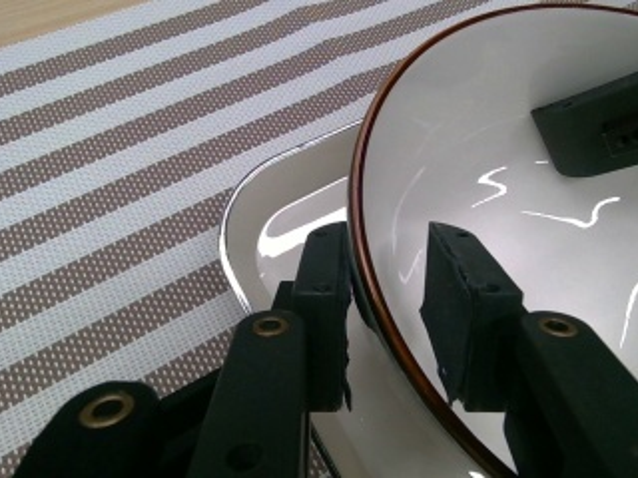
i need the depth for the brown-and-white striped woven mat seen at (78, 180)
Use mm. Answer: 159 mm.
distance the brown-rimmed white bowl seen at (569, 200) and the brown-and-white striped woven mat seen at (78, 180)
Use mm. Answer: Roughly 167 mm.
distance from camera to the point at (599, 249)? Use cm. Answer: The depth is 13.3 cm.
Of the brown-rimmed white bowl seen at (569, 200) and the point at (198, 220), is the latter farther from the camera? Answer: yep
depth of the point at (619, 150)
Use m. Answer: It's about 0.102 m away.
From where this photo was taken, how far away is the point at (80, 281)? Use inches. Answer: Its depth is about 5.6 in.
